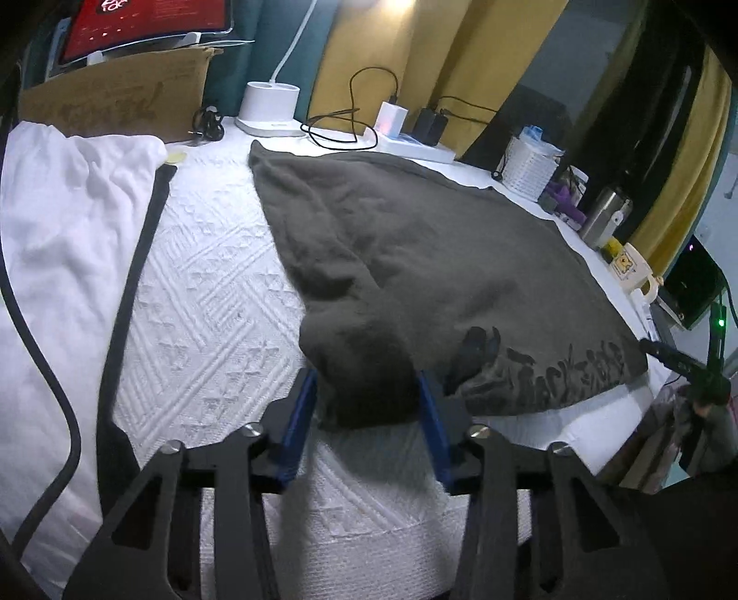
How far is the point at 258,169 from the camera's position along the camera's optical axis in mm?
248

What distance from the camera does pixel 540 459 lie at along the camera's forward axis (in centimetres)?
6.2

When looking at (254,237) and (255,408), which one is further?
(254,237)

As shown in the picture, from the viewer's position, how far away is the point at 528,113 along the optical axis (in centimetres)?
52.1

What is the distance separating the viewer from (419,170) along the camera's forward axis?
33.9 cm

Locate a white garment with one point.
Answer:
[69, 222]

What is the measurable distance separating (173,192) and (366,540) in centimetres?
28.7

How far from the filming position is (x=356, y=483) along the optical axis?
0.357ft

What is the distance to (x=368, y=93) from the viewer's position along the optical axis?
1.271ft

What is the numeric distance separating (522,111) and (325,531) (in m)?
0.81

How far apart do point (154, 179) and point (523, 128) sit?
710 mm

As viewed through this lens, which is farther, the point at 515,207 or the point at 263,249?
the point at 515,207

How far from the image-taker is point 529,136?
0.45 meters

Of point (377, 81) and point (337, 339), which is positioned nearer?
point (337, 339)

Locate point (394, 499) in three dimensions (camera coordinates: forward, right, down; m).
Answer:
(0.108, 0.012, 0.088)

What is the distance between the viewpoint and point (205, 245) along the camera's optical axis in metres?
0.17

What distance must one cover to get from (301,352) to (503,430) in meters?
0.13

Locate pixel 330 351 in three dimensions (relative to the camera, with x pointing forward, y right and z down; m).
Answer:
(0.122, -0.016, 0.020)
